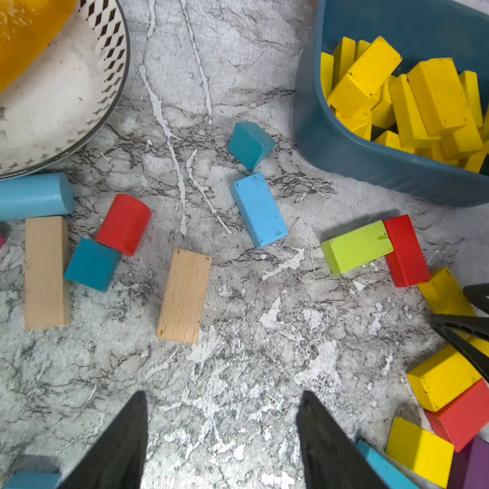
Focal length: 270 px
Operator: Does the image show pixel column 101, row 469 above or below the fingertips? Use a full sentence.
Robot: In the image, pixel column 101, row 469 is below the fingertips.
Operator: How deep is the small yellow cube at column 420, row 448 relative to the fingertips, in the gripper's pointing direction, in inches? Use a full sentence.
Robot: Depth-wise, along the approach, the small yellow cube at column 420, row 448 lies in front of the fingers by 2 in.
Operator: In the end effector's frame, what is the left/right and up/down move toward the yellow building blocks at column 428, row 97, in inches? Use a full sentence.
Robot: The sideways and vertical offset from the gripper's axis to the yellow building blocks at column 428, row 97 is 7 in to the right and 4 in up.
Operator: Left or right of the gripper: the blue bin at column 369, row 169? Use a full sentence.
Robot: Relative to the end effector, the blue bin at column 369, row 169 falls on the right.
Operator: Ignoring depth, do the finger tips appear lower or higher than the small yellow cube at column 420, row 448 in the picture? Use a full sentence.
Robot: In the picture, the finger tips appear higher than the small yellow cube at column 420, row 448.
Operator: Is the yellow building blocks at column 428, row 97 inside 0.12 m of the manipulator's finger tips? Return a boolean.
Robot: false
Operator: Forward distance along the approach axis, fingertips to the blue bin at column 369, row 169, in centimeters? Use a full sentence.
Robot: For the fingertips to be even with the blue bin at column 369, row 169, the arm must advance 17 cm.
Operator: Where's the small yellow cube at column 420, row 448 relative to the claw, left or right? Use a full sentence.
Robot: To line up with the small yellow cube at column 420, row 448, the gripper must shift right.
